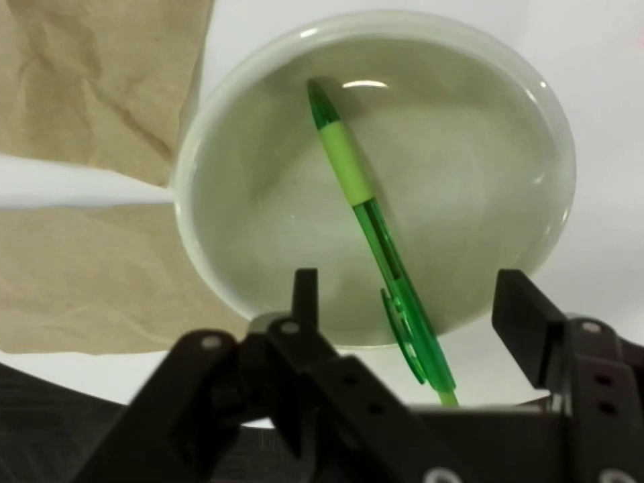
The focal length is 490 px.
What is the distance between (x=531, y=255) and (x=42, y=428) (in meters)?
1.518

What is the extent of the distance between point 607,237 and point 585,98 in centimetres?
7.8

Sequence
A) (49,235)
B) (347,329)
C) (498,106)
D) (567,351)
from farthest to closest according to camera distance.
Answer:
(49,235), (347,329), (498,106), (567,351)

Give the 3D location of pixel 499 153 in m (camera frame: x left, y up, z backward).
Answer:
(-0.068, 0.034, -0.191)

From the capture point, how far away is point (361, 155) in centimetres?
21.2

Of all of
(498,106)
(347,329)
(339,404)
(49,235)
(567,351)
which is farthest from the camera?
(49,235)

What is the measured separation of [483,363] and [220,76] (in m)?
0.225

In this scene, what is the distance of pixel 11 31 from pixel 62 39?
0.017 meters

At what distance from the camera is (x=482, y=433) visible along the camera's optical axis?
90mm

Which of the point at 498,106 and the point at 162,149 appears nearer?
the point at 498,106

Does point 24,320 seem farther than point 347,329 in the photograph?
Yes

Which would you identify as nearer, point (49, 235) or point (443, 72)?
point (443, 72)

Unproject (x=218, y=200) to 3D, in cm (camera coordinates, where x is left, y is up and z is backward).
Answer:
(3.9, 1.5, -18.4)

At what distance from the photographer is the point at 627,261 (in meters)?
0.255

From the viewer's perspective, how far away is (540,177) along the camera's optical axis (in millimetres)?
173

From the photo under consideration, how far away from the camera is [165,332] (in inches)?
11.14

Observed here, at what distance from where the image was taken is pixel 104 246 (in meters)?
0.247

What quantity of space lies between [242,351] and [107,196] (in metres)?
0.145

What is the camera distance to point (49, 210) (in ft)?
0.767

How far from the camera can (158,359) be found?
29.9 centimetres

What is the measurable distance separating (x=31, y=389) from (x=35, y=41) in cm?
131.1

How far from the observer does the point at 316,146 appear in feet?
0.692

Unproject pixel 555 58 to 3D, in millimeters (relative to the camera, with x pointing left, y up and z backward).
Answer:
(-91, 72, -194)
